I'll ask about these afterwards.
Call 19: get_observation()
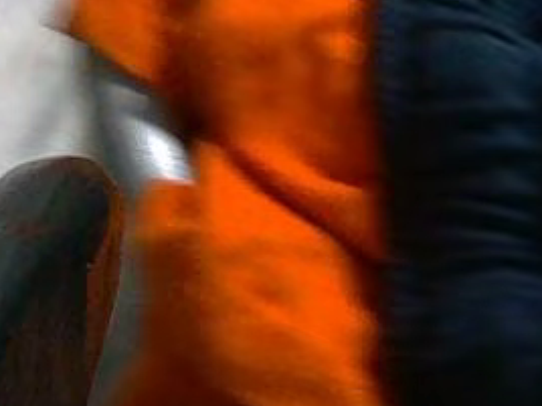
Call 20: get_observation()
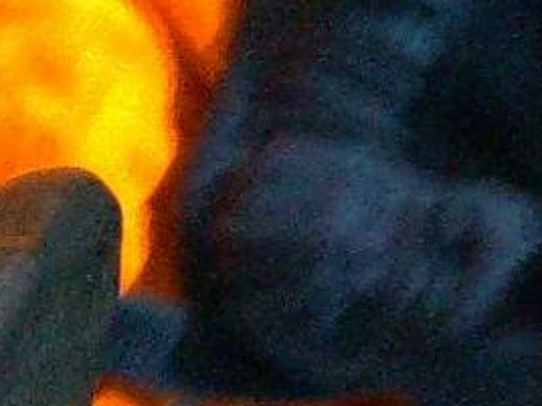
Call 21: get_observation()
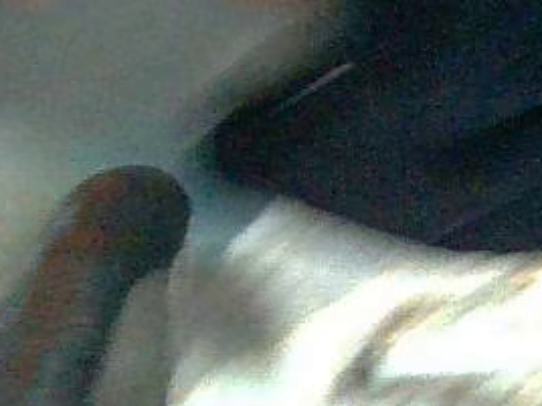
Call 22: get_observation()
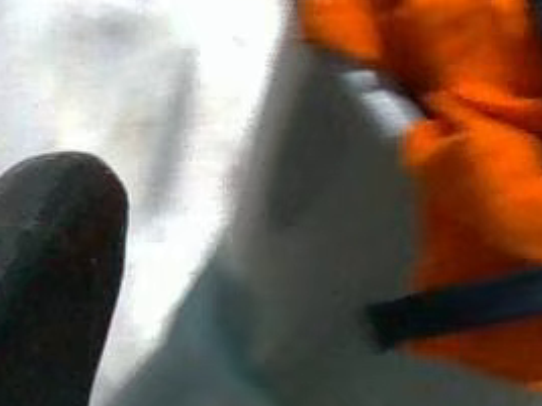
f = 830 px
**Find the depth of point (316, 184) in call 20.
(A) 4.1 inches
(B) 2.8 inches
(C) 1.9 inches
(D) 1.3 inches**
A

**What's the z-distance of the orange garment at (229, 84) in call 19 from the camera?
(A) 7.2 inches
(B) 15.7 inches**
A

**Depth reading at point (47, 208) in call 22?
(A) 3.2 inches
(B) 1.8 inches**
A

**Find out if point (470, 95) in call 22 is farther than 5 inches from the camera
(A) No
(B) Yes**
B

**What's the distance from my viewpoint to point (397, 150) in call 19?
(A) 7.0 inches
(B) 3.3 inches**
A

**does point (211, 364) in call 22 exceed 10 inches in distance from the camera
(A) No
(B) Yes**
B

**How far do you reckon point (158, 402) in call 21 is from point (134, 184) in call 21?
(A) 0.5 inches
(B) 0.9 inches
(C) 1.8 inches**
B

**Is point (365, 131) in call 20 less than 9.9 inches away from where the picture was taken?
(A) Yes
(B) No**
A

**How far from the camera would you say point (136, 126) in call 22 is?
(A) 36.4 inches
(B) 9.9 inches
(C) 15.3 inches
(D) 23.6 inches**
A

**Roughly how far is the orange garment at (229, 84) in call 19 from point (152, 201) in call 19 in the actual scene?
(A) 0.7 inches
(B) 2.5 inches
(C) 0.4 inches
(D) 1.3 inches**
D

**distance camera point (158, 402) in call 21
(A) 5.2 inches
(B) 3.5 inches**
B

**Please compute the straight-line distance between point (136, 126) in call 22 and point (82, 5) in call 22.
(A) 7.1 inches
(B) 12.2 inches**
A

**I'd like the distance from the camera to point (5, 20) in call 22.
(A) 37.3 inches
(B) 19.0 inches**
A

